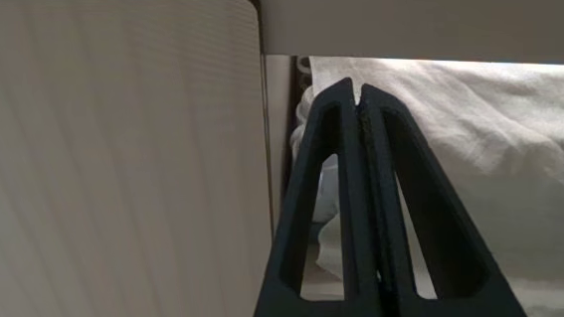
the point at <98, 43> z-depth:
572 millimetres
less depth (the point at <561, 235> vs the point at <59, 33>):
The point at <59, 33>
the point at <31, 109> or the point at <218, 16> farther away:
The point at <31, 109>
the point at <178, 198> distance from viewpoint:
720 millimetres
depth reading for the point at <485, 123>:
827 millimetres
